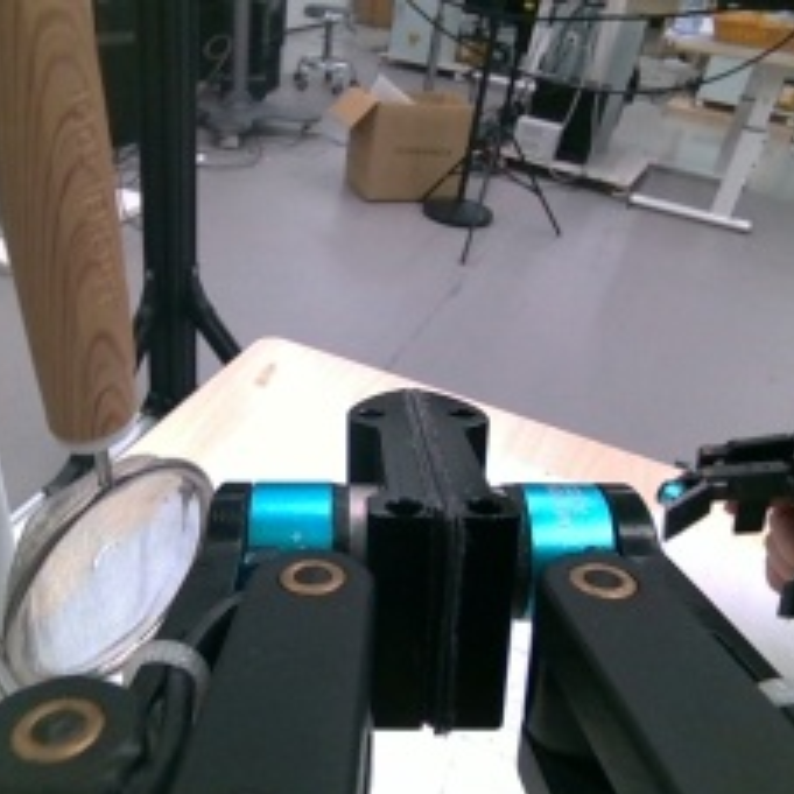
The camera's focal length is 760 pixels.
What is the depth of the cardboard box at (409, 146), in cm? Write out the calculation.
Physical span ~ 46.5 cm
Edges: (346, 144), (465, 149)
Span in the image = sqrt((465 - 346)**2 + (149 - 144)**2) = 119 px
Depth = focal length * physical span / span in the image = 760 * 46.5 / 119 = 297.0 cm
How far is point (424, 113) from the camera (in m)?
2.860
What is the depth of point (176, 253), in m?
1.463
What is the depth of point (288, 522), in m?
0.085
